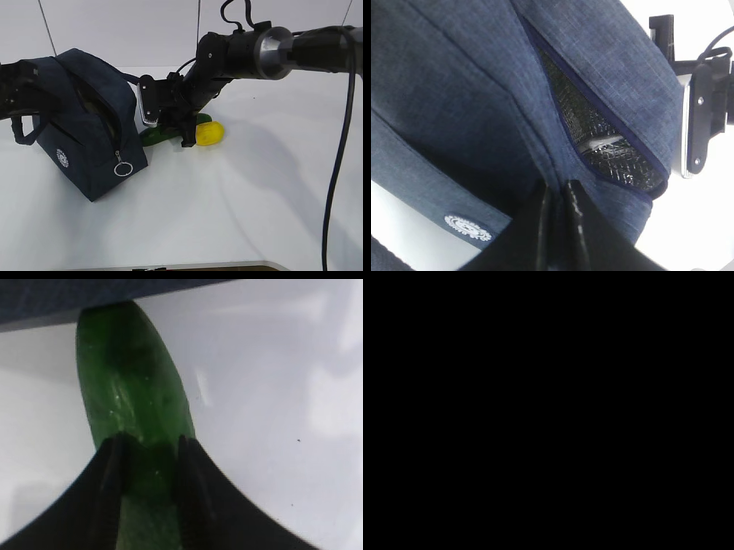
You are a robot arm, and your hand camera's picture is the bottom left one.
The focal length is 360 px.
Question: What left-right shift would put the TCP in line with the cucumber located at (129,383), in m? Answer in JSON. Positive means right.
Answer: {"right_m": -0.006}

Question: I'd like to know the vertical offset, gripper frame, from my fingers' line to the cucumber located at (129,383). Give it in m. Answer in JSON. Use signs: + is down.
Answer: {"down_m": -0.027}

